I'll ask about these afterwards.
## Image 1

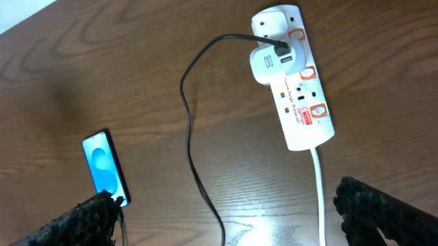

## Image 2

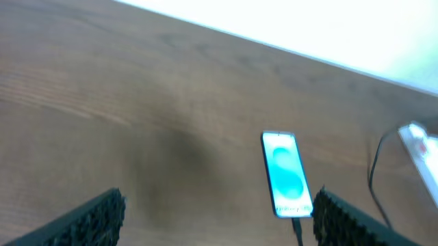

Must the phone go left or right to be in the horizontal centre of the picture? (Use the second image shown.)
left

